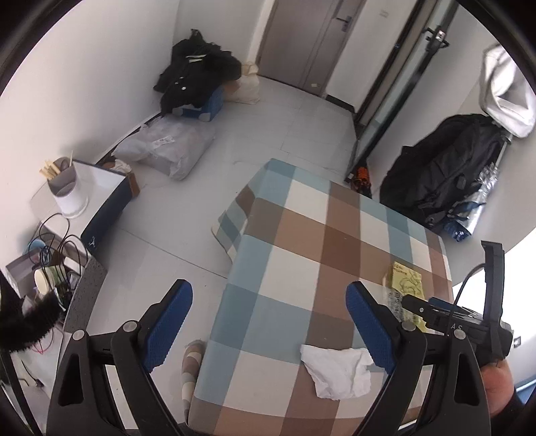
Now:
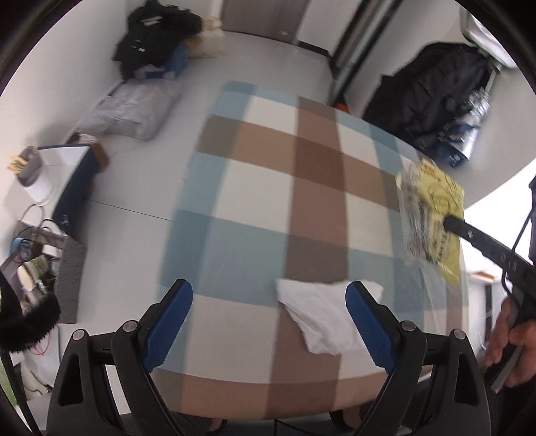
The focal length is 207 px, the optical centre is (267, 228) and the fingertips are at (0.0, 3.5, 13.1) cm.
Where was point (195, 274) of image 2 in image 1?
[242, 336]
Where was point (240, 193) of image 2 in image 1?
[280, 276]
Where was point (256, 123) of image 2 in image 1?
[295, 211]
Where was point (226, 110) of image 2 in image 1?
[270, 193]
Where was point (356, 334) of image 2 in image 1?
[352, 386]
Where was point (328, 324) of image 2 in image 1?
[333, 378]
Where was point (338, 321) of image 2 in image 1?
[340, 376]
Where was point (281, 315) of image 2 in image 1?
[300, 370]
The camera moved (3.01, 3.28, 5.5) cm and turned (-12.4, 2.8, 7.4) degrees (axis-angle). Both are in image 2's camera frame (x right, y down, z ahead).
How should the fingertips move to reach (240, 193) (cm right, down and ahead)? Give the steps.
Match in image 1: (280, 276)
Lens distortion: small
Without the rotation = (280, 276) rotated by (12.4, -2.8, -7.4) degrees = (273, 229)
Disparity in y = 229 - 193 = 36 px
Pixels from centre = 229 - 228 = 1 px
Depth = (focal length * move down - pixels from centre * move ahead) / disparity = (207 * 3.28 - 1 * 5.5) / 36 = (678.96 - 5.5) / 36 = 673.46 / 36 = 18.7 cm
Right of the camera = (x - centre x) * depth / focal length = (240 - 267) * 18.7 / 207 = -2.4 cm
Down from the camera = (y - centre y) * depth / focal length = (193 - 228) * 18.7 / 207 = -3.2 cm
Offset = (right, down, depth) - fingertips = (-2.4, -3.2, 18.7) - (0.0, 3.5, 13.1) = (-2.4, -6.7, 5.6) cm
Would closing now pinch that exact spot? no
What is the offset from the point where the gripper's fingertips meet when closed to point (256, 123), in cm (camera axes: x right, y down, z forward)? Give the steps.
Match in image 1: (295, 211)
Lens distortion: too large to triangulate
Estimated depth ≈ 21.6 cm
Right of the camera ≈ -1.3 cm
Down from the camera ≈ -12.1 cm
Offset = (right, down, depth) - fingertips = (-1.3, -12.1, 21.6) - (0.0, 3.5, 13.1) = (-1.3, -15.6, 8.5) cm
Would closing now pinch that exact spot? no
